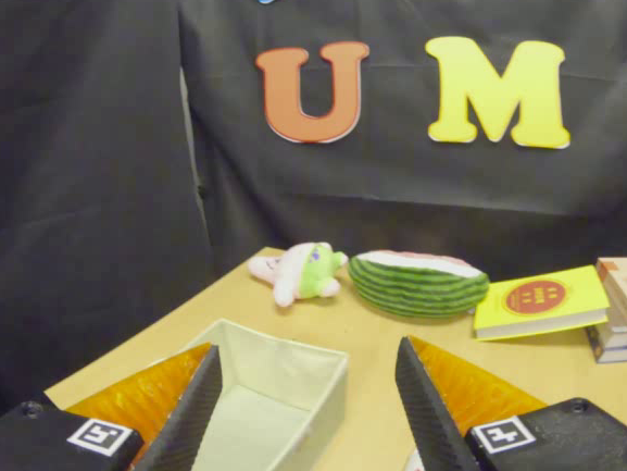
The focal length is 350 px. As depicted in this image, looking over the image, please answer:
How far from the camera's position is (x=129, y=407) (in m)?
0.091

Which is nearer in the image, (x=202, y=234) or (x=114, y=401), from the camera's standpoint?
(x=114, y=401)

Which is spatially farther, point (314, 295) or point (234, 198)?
point (234, 198)

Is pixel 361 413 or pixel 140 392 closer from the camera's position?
pixel 140 392

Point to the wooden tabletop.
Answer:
[580,382]

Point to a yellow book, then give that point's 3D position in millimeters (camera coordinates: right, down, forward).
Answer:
(540,300), at (452, 160, 581)

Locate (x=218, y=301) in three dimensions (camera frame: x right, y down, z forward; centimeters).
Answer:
(-22.2, 18.4, 80.0)

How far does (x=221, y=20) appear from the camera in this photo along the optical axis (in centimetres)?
83.7

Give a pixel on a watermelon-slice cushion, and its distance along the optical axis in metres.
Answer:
(417, 282), 0.642 metres

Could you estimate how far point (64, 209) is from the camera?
0.779 metres

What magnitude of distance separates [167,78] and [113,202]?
461 millimetres

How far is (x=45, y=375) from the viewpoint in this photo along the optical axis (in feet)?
2.527

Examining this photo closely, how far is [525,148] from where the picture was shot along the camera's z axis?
0.700m

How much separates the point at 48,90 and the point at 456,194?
3.654ft

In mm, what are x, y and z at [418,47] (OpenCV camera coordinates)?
(262, -514, 703)

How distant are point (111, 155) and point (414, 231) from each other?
0.873 metres

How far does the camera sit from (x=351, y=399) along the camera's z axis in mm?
498

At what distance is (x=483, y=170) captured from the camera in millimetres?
768

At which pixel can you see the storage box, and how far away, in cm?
[276,420], 45.4 cm

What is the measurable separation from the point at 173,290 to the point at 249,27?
993 millimetres

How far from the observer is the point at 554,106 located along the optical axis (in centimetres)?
62.5
